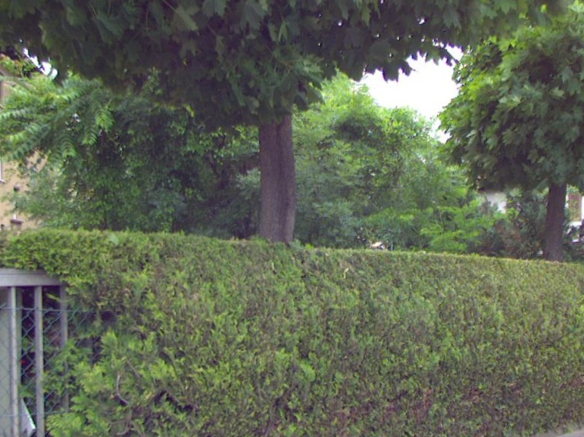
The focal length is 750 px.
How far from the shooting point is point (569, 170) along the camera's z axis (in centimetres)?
751

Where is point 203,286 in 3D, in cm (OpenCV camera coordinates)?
(-47, 35, 396)

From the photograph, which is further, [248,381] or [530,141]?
[530,141]

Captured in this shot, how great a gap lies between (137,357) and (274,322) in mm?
925

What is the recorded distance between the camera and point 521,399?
6.56 m

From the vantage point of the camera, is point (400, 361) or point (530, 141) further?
point (530, 141)

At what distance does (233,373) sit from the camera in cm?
403

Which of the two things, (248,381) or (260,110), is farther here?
(260,110)

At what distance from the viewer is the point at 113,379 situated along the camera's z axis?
3548mm

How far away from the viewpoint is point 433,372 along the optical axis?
5.45m

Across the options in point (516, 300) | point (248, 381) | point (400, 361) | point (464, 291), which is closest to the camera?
point (248, 381)

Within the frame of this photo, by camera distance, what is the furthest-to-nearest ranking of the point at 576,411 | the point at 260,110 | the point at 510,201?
1. the point at 510,201
2. the point at 576,411
3. the point at 260,110

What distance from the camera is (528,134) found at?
739cm

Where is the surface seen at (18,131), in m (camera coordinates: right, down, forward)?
(-4.10, -1.26, 11.12)

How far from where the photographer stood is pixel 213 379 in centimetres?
390

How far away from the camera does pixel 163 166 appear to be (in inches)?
501

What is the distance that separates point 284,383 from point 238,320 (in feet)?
1.76

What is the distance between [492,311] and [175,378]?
10.4 ft

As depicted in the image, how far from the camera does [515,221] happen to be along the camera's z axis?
44.6ft

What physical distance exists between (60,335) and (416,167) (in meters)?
10.4

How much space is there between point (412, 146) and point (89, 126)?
212 inches

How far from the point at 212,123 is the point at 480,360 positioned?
2.75 m

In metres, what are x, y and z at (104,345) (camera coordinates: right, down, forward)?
(-0.93, 0.60, 3.63)
